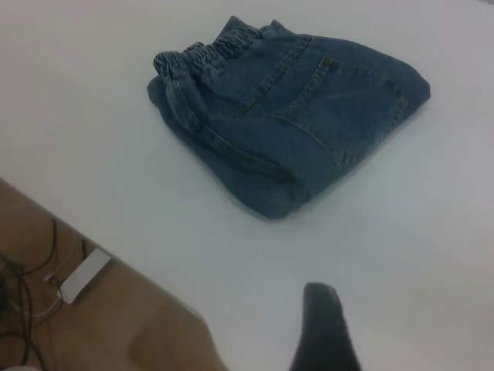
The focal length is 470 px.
Side to side, the width of the pants at (301, 116) is about 0.219 metres.
A straight line from the white power strip at (83, 273) to the pants at (301, 116) would be 1.202 metres long.
Seen from the camera, the pants at (301, 116) lies at a depth of 0.497 metres.
